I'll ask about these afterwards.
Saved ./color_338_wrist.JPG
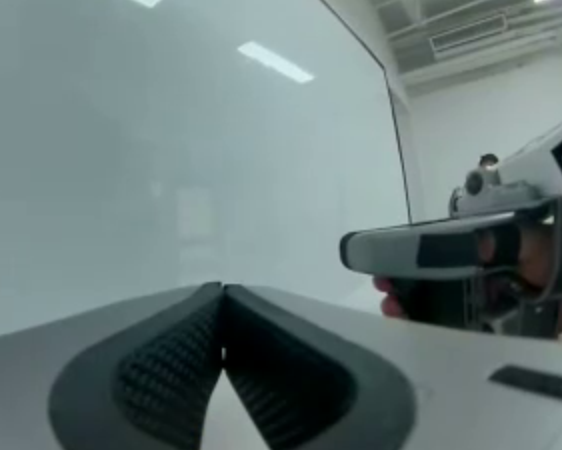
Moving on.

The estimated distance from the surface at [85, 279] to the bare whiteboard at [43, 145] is 99 millimetres.
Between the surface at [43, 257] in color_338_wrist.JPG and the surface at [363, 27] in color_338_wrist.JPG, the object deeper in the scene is the surface at [363, 27] in color_338_wrist.JPG.
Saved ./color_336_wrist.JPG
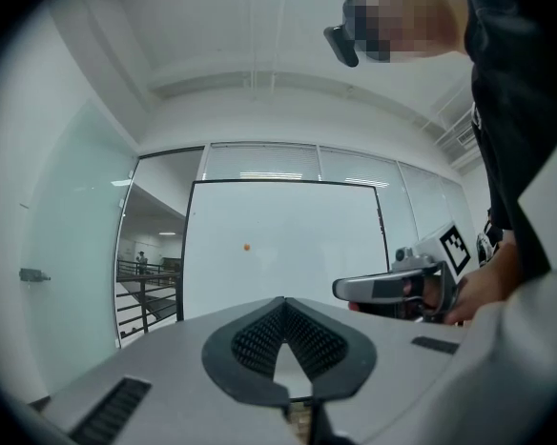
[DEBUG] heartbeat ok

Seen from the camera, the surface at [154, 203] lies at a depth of 1871 millimetres.
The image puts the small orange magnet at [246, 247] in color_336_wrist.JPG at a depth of 727 millimetres.
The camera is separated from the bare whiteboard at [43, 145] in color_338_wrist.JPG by 156 millimetres.
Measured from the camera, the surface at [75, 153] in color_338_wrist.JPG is 176 millimetres away.
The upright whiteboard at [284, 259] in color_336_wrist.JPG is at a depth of 720 millimetres.
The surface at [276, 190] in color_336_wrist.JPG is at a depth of 814 millimetres.
